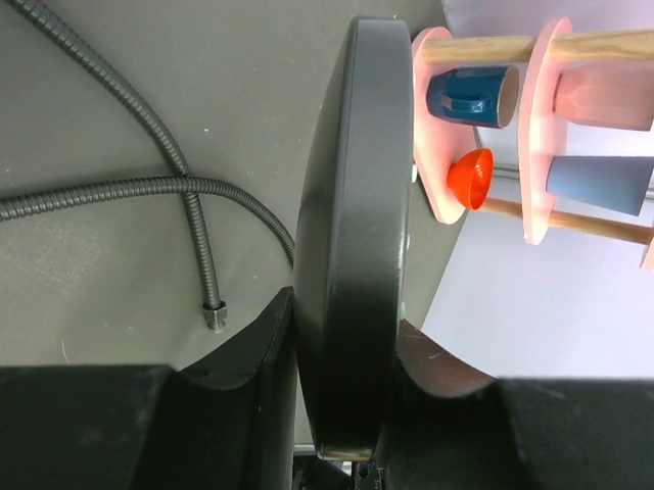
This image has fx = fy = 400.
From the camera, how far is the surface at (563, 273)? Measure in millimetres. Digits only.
853
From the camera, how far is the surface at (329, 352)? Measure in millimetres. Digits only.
79
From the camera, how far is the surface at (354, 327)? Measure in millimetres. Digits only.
78
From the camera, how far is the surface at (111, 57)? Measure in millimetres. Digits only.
279
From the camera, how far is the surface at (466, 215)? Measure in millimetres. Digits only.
998
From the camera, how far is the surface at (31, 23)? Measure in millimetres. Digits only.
240
